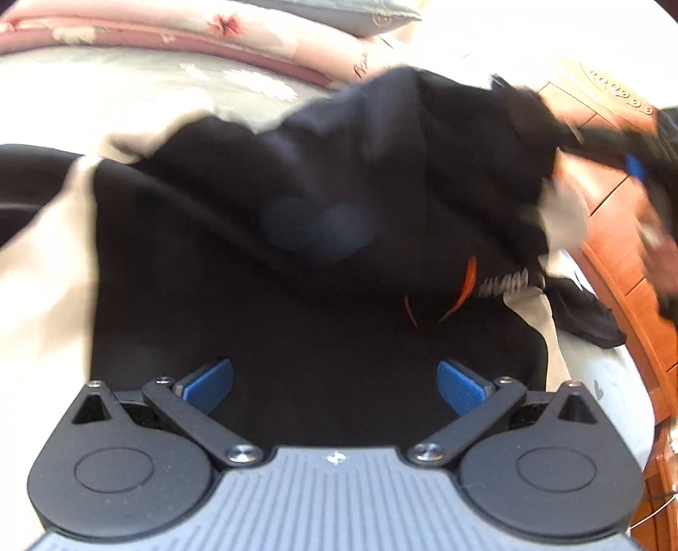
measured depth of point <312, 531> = 0.04 m
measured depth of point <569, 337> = 0.41 m
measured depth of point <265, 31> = 0.52 m
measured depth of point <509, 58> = 1.03 m
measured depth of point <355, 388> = 0.17 m
